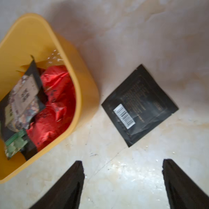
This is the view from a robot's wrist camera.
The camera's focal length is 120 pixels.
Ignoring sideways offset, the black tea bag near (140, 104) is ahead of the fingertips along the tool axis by 92 mm.
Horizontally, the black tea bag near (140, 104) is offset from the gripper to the right.
